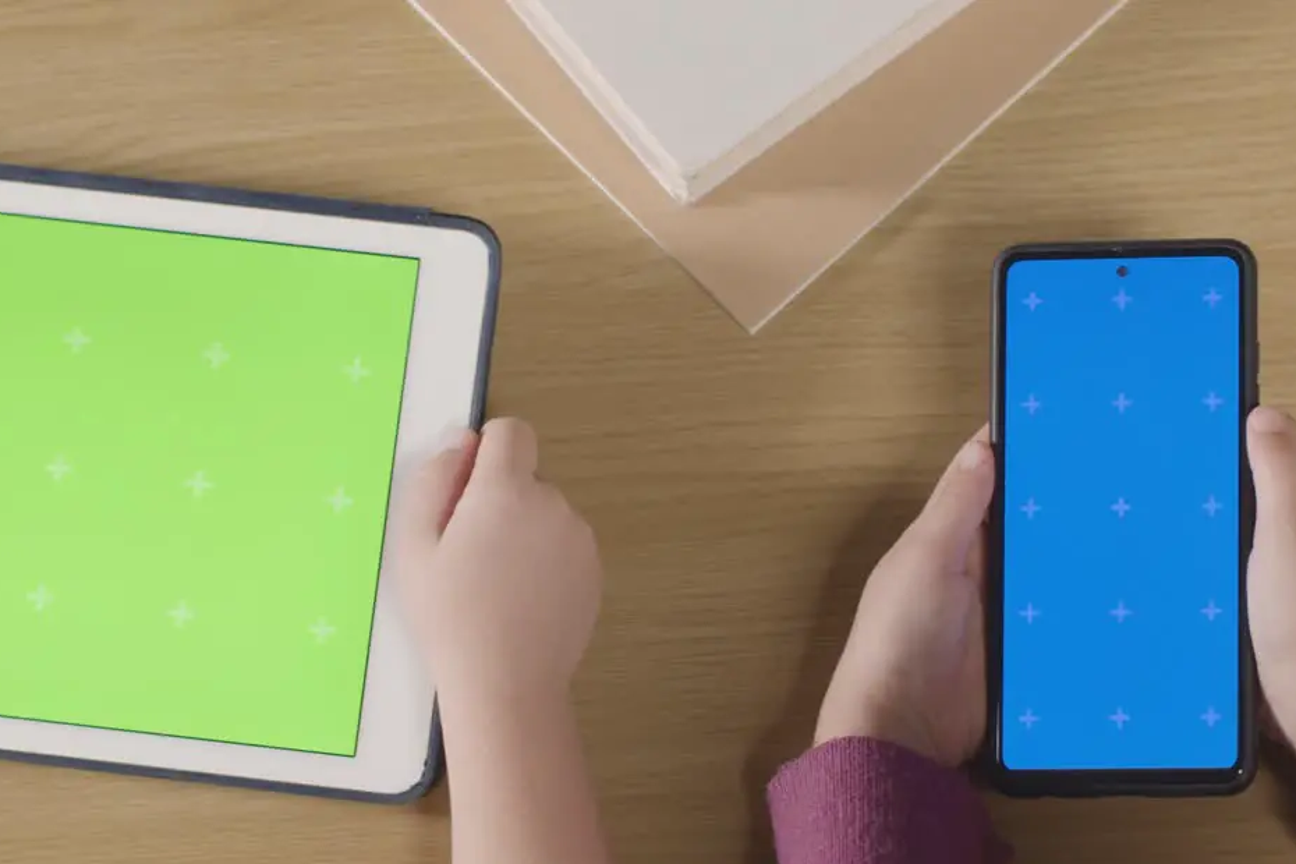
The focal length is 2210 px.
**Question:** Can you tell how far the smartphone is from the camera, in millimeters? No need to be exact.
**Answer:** From where the picture was taken, the smartphone is about 656 mm away.

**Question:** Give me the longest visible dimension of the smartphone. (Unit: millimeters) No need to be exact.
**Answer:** The longest side of the smartphone is approximately 162 mm.

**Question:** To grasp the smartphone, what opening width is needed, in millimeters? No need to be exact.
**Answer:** The breadth of the smartphone is about 76 mm.

